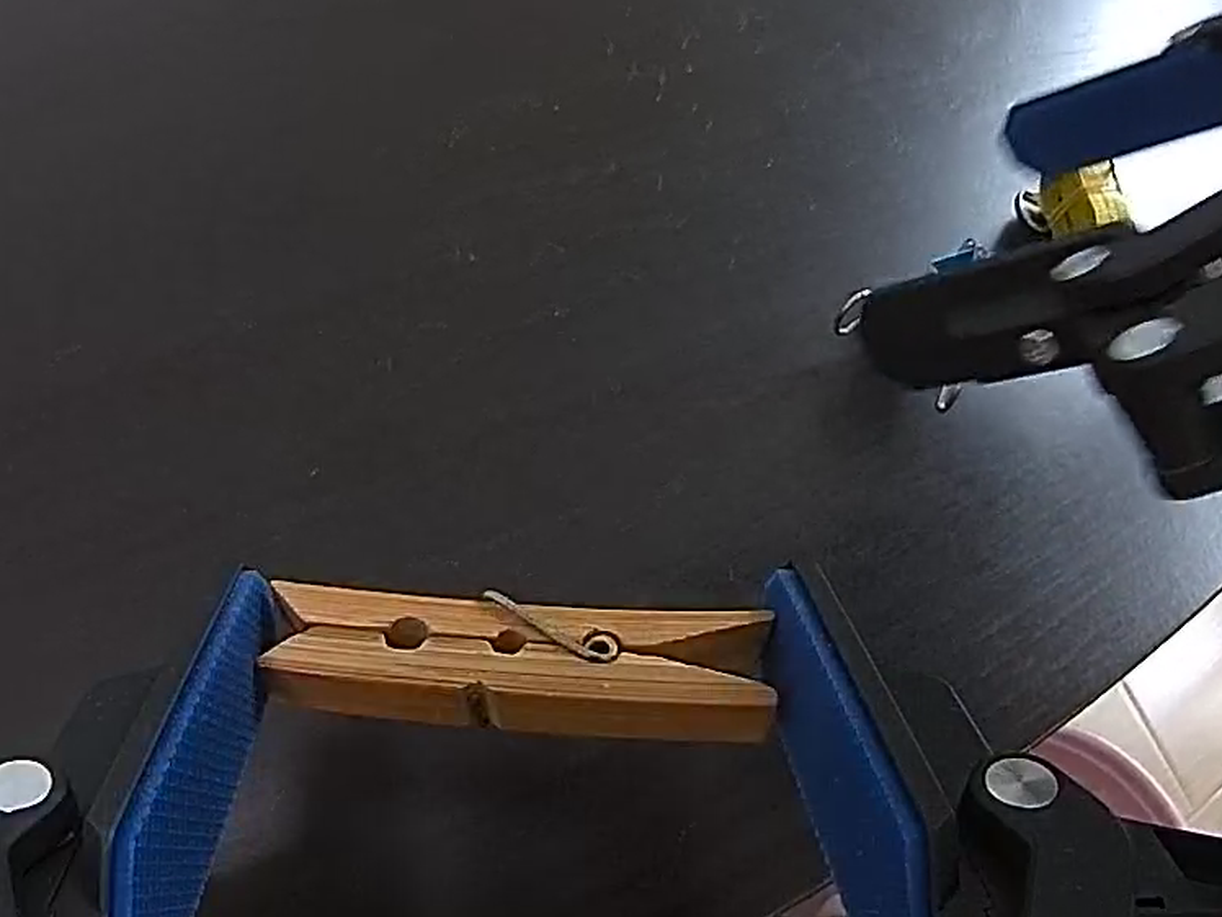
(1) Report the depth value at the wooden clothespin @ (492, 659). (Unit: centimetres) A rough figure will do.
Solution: Maybe 11 centimetres.
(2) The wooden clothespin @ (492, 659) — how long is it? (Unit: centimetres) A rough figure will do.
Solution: It measures roughly 6 centimetres.
